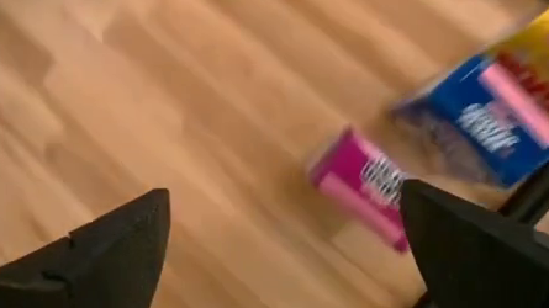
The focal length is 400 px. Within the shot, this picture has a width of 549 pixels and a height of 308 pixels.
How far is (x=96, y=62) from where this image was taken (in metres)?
0.37

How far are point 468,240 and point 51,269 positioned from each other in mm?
75

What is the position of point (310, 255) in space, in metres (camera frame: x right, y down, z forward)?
(0.030, 0.088, 0.358)

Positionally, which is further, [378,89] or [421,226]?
[378,89]

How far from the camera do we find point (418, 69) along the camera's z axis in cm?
35.1

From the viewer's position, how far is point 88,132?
0.37m

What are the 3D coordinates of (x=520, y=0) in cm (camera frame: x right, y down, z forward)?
(20.8, -13.1, 34.5)

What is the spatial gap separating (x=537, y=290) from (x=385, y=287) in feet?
1.01

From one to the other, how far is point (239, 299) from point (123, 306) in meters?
0.30

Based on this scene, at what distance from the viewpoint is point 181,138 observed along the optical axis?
0.36 meters

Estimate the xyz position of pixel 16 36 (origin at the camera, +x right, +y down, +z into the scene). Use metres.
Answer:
(-0.254, -0.116, 0.370)

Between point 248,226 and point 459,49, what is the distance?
23.8 centimetres

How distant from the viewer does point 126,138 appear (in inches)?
14.39

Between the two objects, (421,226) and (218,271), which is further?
(218,271)

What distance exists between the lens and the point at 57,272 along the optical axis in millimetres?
60

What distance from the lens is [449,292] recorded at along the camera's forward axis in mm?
89

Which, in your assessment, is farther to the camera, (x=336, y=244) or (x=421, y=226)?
(x=336, y=244)

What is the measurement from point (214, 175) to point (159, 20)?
154 millimetres

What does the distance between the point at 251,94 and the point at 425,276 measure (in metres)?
0.28

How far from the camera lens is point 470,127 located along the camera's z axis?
0.23 m

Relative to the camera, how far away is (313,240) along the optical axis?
0.36 metres
